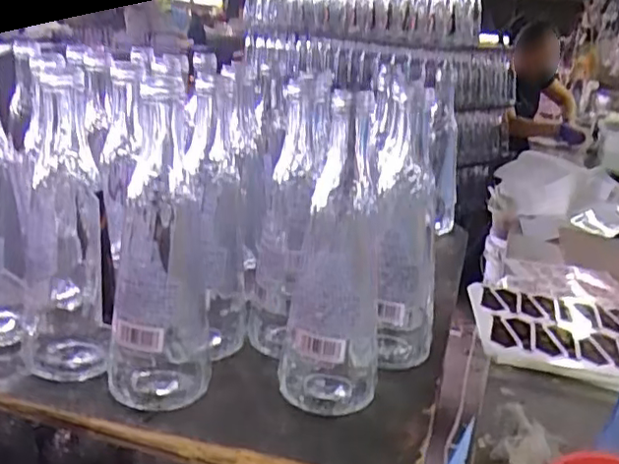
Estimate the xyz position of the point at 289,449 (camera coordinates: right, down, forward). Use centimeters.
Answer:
(-1.2, 13.4, 39.0)

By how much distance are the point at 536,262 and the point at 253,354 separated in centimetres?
110.9

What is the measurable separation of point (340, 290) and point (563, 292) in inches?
39.72

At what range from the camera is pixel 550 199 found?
2614 millimetres

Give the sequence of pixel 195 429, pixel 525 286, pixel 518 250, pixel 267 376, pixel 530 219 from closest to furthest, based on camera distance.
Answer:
pixel 195 429, pixel 267 376, pixel 525 286, pixel 518 250, pixel 530 219

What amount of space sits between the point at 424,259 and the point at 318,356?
0.121 metres

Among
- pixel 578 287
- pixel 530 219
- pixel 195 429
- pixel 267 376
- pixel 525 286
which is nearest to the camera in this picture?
pixel 195 429

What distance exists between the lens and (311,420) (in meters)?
0.424

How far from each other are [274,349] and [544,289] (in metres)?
0.865

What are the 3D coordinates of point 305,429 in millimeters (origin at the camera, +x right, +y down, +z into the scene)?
(-3, 129, 415)

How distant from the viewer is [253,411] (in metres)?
0.423

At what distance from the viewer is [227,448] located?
38.4 cm

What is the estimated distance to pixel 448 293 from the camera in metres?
0.657

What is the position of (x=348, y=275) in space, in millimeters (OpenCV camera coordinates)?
(25, 27, 396)

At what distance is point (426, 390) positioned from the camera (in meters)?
0.470

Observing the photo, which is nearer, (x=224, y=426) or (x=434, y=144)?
(x=224, y=426)

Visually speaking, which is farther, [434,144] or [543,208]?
[543,208]

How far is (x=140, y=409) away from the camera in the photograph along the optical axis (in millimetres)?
414

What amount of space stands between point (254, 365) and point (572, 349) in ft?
2.115

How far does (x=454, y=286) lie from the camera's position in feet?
2.234

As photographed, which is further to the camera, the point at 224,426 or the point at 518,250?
the point at 518,250

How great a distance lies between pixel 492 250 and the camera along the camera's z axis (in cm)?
237.4

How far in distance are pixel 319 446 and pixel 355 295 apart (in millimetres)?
98
